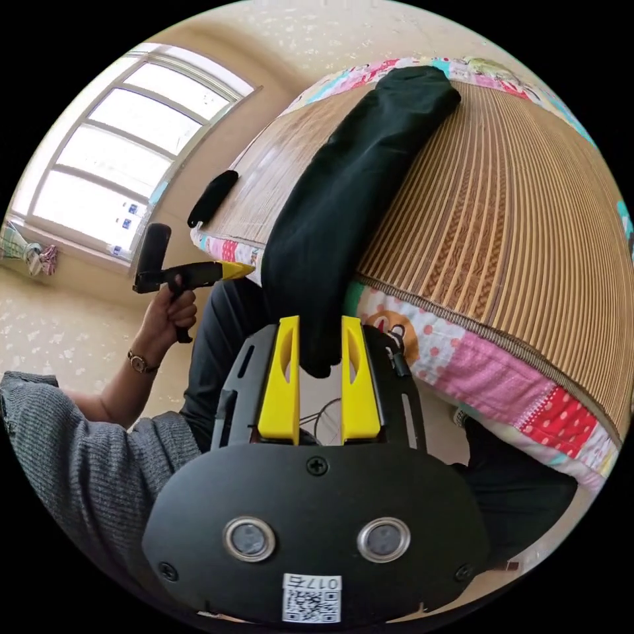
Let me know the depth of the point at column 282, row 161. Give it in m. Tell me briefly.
The estimated depth of the point at column 282, row 161 from the camera is 0.382 metres.
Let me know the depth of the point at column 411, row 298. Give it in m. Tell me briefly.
The estimated depth of the point at column 411, row 298 from the camera is 0.155 metres.
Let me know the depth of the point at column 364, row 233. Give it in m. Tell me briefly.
The estimated depth of the point at column 364, row 233 from the camera is 0.169 metres.
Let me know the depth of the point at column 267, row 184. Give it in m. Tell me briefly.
The estimated depth of the point at column 267, row 184 from the camera is 0.387 metres.
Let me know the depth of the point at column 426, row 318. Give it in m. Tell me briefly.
The estimated depth of the point at column 426, row 318 from the camera is 0.145 metres.
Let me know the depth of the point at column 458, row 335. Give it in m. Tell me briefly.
The estimated depth of the point at column 458, row 335 from the camera is 0.126 metres.
